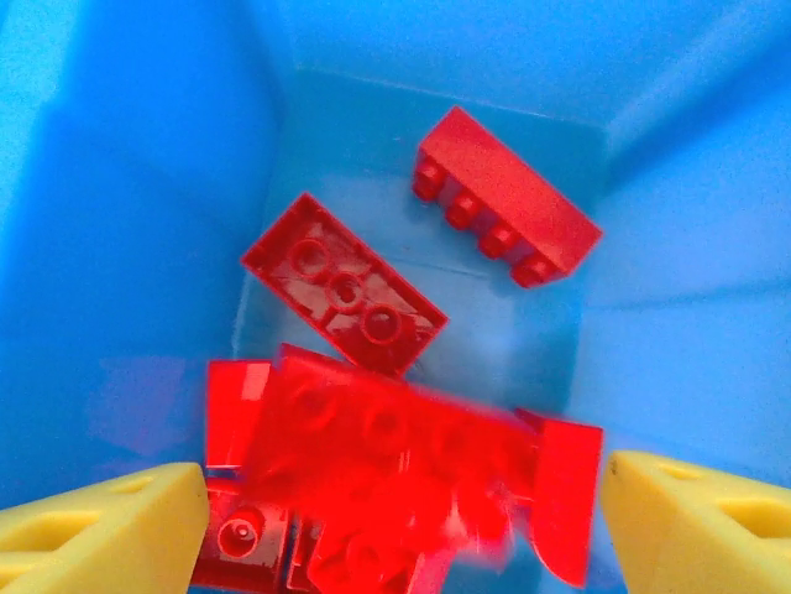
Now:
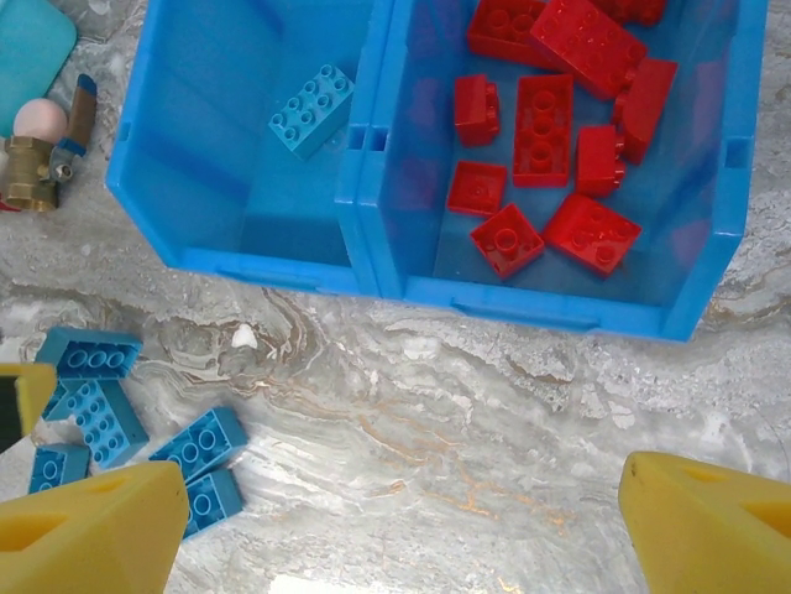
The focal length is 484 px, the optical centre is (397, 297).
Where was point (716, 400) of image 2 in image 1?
out of view
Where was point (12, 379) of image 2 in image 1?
out of view
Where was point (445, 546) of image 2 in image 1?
out of view
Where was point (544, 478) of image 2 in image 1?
out of view
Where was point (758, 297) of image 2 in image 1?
out of view
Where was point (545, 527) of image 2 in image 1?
out of view
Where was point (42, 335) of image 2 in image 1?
out of view
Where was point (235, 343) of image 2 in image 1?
out of view
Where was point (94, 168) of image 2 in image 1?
out of view
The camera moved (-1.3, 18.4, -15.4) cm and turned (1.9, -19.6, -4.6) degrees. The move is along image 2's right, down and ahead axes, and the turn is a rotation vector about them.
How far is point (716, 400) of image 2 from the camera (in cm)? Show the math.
In image 1: out of view, so can't triangulate
Estimated depth ≈ 26.2 cm
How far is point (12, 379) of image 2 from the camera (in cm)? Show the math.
In image 1: out of view, so can't triangulate
Estimated depth ≈ 24.9 cm
